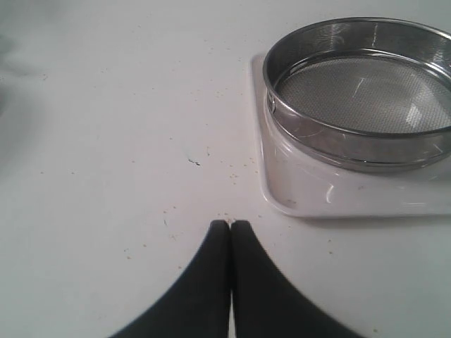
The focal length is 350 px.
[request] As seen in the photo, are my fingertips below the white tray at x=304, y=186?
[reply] Yes.
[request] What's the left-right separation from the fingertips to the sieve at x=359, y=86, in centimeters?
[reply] Just about 15.0 cm right.
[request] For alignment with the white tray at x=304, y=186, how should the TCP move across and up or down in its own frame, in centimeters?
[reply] Shift 6.8 cm right and 6.0 cm down.
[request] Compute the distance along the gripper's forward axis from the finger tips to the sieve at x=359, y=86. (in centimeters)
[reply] 29.2 cm in the pointing direction.
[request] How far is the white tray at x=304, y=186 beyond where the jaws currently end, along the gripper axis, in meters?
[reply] Still 0.169 m.
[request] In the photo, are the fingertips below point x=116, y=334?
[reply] No.
